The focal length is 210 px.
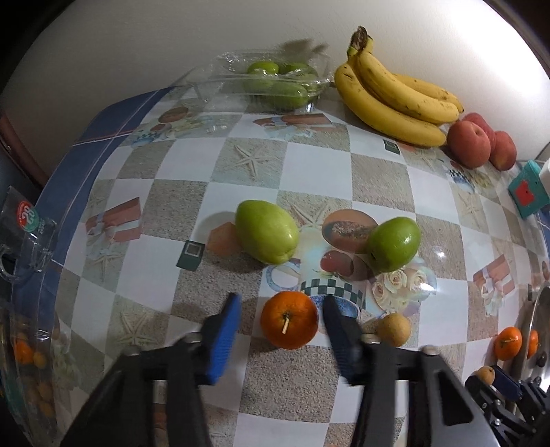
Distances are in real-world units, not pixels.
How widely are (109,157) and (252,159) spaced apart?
0.709 feet

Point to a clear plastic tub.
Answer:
(34, 367)

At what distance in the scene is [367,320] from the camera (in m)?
0.139

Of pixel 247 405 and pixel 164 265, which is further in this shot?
pixel 164 265

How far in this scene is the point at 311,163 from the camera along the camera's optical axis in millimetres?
192

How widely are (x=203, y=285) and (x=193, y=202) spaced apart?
77 millimetres

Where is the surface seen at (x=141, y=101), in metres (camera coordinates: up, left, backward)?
(0.283, 0.276, -0.288)

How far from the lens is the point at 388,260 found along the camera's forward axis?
129 mm

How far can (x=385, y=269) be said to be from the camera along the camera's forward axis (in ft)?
0.443

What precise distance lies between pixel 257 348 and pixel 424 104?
0.307 meters

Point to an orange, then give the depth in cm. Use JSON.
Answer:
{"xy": [289, 320], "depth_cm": 11.4}

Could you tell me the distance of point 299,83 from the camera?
0.636 feet

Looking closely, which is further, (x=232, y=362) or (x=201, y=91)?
(x=201, y=91)

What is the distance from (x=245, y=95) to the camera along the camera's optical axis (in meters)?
0.228

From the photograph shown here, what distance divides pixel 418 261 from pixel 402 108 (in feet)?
0.599

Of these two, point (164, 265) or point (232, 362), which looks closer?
point (232, 362)

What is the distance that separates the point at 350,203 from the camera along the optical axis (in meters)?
0.175

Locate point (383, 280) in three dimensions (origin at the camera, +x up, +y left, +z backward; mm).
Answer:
(-30, -83, -150)

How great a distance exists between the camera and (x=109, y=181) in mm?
192
